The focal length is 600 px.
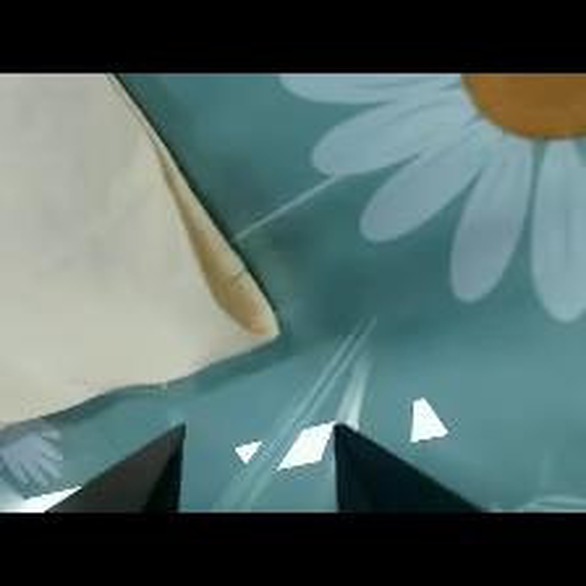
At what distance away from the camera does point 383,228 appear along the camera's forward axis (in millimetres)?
168

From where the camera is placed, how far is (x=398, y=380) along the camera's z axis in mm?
196

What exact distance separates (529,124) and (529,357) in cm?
6.6

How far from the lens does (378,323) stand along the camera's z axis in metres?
0.187

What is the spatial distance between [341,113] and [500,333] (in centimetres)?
7.5

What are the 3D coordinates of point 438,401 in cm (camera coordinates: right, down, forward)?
(5.9, 2.5, 19.4)

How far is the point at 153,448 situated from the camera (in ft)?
0.559

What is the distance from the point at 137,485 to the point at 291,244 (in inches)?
3.36

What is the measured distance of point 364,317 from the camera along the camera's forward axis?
18.8 centimetres

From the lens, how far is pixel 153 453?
6.53 inches

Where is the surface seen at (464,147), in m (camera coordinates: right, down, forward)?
(0.051, -0.043, 0.145)

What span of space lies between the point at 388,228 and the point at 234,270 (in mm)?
56

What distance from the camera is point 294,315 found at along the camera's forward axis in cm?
20.1

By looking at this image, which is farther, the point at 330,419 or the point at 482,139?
the point at 330,419

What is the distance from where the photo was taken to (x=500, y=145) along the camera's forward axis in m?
0.141

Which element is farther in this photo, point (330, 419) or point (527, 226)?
point (330, 419)

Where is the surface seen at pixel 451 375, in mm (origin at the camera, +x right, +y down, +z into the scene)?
(61, 15, 185)

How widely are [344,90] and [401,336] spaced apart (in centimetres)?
7.5

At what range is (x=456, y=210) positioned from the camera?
0.155m

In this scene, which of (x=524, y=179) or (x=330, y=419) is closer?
(x=524, y=179)

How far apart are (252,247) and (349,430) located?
0.066 m
